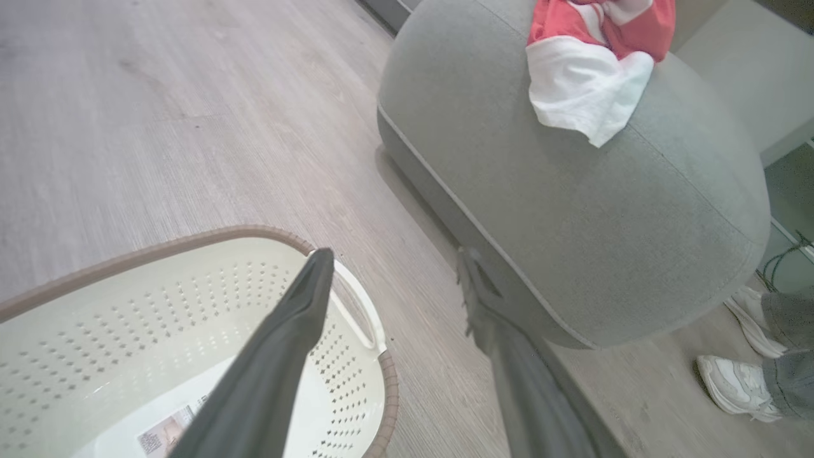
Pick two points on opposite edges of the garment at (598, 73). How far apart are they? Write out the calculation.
Real size ≈ 13.0 cm
Endpoints: (530, 73), (650, 73)
Size in pixels = 650 - 530 = 120 px
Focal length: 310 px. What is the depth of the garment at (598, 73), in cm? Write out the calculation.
Depth = focal length * real size / size in pixels = 310 * 13.0 / 120 = 33.6 cm
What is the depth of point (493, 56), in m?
0.400
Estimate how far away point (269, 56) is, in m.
0.739
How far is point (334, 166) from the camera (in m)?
0.606
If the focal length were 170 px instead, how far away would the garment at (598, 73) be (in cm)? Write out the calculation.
Depth = focal length * real size / size in pixels = 170 * 13.0 / 120 = 18.4 cm
